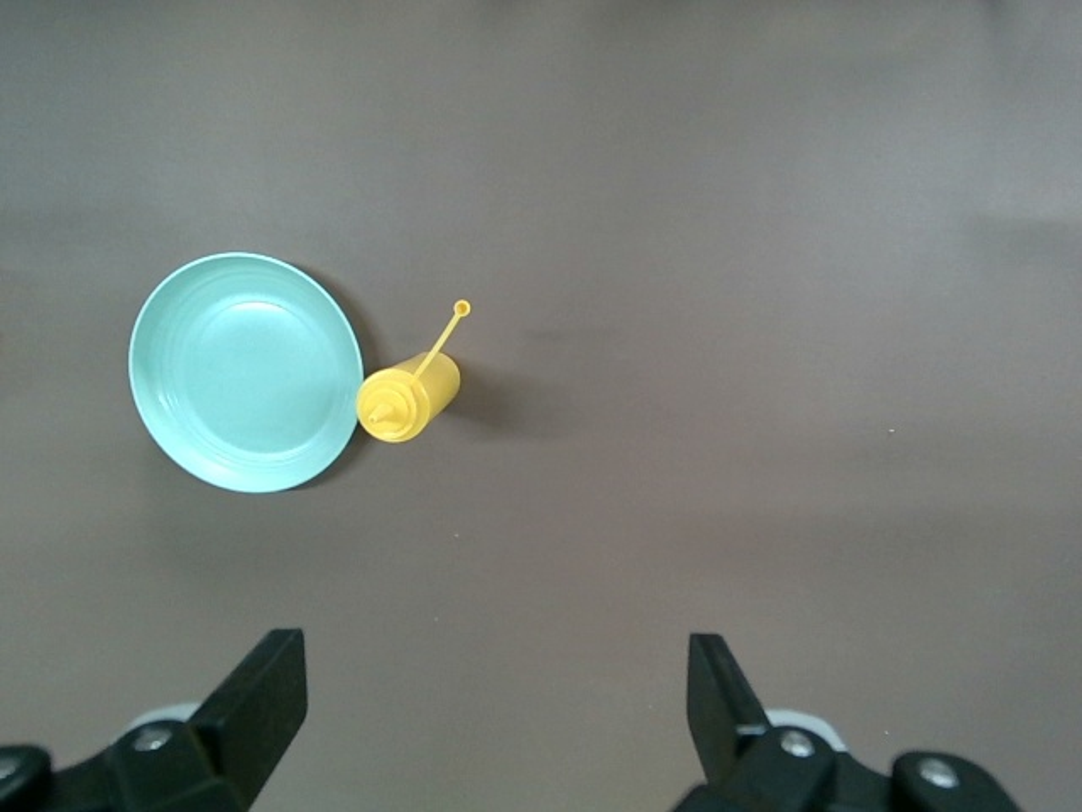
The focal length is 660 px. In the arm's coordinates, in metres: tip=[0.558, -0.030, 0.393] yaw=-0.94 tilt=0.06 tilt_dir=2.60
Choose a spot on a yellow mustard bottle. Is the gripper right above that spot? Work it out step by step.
Yellow mustard bottle: at (408, 398)
Spot straight below the gripper: (553, 414)
Offset right in the image ≈ -0.085 m
Offset up in the image ≈ 0.033 m
Image right, in the arm's axes = (cos(yaw), sin(yaw)) = (cos(-0.94), sin(-0.94)) = (0.590, -0.808)
Image up, in the arm's axes = (-sin(yaw), cos(yaw)) = (0.808, 0.590)
Move = offset right * image right + offset up * image up = -0.085 * (0.590, -0.808) + 0.033 * (0.808, 0.590) = (-0.023, 0.088) m
Goal = tip + move = (0.558, -0.030) + (-0.023, 0.088) = (0.535, 0.058) m
Length of the move = sqrt((-0.023)^2 + 0.088^2) = 0.091 m
Lined up (within 0.02 m)? 0.091 >= 0.02, so no
